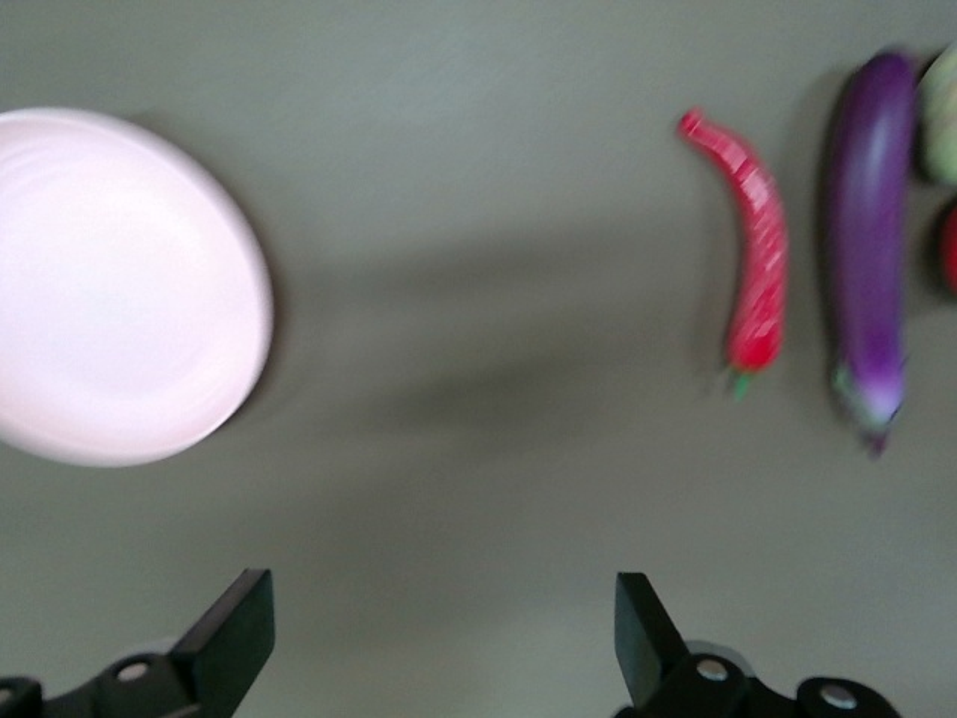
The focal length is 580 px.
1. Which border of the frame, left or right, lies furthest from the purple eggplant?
left
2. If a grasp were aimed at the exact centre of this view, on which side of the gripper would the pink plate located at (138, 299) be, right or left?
left
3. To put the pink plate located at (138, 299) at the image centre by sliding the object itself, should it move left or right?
right
